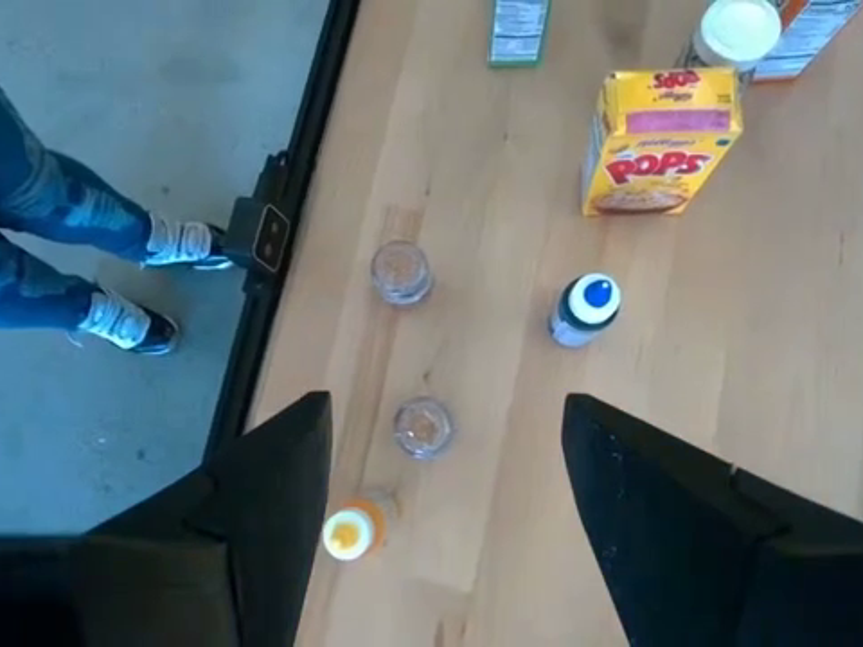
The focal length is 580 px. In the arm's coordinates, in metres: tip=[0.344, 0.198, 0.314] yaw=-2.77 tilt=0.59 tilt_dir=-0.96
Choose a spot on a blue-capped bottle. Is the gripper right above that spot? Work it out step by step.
Blue-capped bottle: at (587, 311)
Going straight down, the gripper lands at: (481, 439)
Offset right in the picture ≈ 0.064 m
Offset up in the picture ≈ 0.072 m
Picture right, in the arm's axes = (cos(yaw), sin(yaw)) = (cos(-2.77), sin(-2.77)) = (-0.932, -0.363)
Picture up, in the arm's axes = (-sin(yaw), cos(yaw)) = (0.363, -0.932)
Move = offset right × picture right + offset up × picture up = 0.064 × (-0.932, -0.363) + 0.072 × (0.363, -0.932) = (-0.034, -0.090) m
Goal = tip + move = (0.344, 0.198) + (-0.034, -0.090) = (0.310, 0.108) m
Distance to move = √((-0.034)² + (-0.090)²) = 0.096 m
Lined up (within 0.02 m)? 0.096 ≥ 0.02, so no
